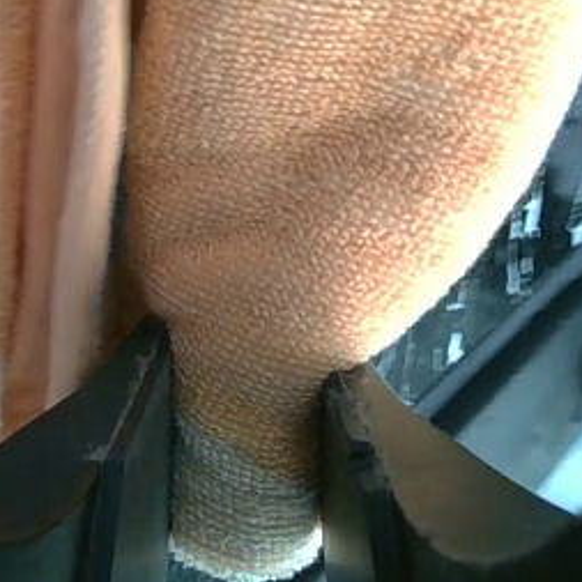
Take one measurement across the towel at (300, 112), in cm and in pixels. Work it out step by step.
Actual size ≈ 5.4 cm
Edges: (131, 98), (550, 134)
Size in pixels = √((550 - 131)² + (134 - 98)²) = 421 px
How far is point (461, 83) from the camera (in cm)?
10.7
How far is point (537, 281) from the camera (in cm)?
35.5
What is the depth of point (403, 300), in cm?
11.8
